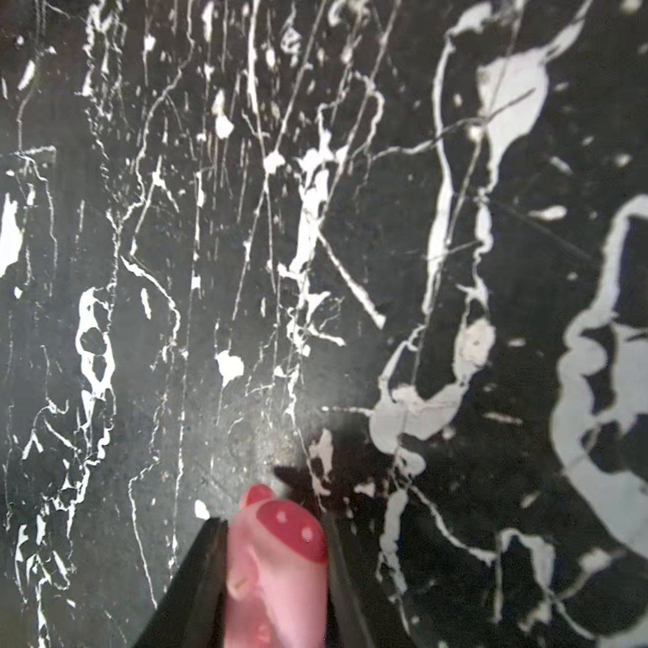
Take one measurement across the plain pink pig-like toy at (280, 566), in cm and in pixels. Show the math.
Real size ~ 2.1 cm
Edge pixels: (227, 566), (326, 566)
Size in pixels = 326 - 227 = 99 px
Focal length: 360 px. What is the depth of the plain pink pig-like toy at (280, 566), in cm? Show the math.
Distance = focal length * real size / size in pixels = 360 * 2.1 / 99 = 7.6 cm
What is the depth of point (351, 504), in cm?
10.4
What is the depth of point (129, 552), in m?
0.15
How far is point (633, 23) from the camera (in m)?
0.07
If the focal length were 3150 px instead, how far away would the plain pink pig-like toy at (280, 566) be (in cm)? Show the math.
Distance = focal length * real size / size in pixels = 3150 * 2.1 / 99 = 66.8 cm
